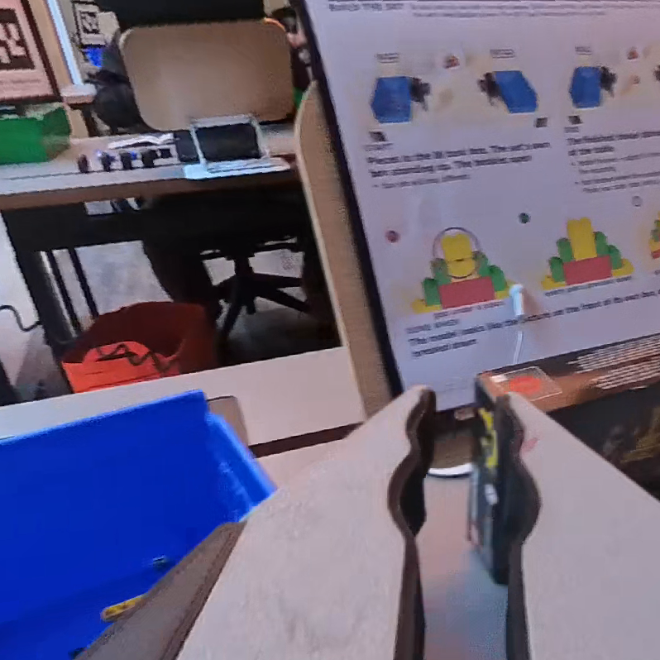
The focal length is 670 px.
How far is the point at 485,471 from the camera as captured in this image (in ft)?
1.116

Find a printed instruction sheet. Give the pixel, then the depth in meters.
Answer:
(491,52), 0.430 meters

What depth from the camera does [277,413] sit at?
0.588 metres

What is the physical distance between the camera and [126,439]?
0.398 m

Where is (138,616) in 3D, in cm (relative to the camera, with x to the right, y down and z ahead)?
(-2.2, 3.5, 8.2)

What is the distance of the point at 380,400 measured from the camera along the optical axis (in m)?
0.386

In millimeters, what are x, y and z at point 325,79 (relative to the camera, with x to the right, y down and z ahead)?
(5, -130, 404)

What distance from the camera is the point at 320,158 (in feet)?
1.315

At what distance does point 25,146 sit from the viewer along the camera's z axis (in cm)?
194.0

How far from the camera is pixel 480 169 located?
0.415 metres

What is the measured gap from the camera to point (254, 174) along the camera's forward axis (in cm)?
164.5
